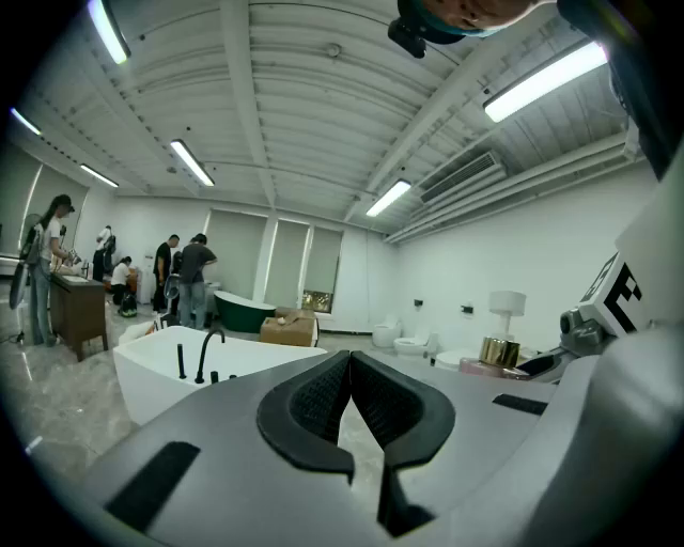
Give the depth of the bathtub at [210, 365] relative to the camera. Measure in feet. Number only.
3.0

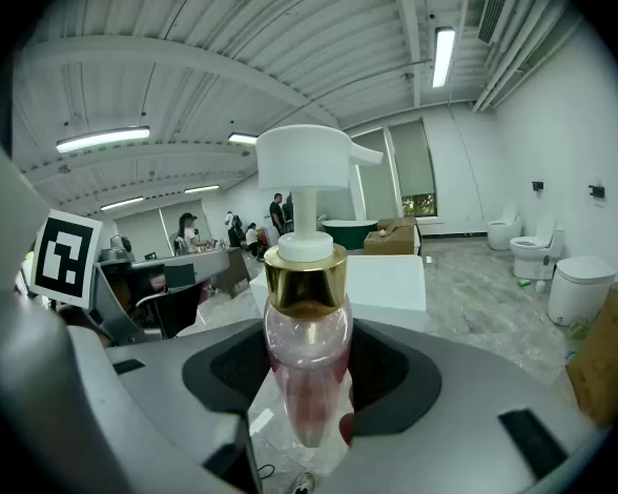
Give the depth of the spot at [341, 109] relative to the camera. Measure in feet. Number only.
7.6

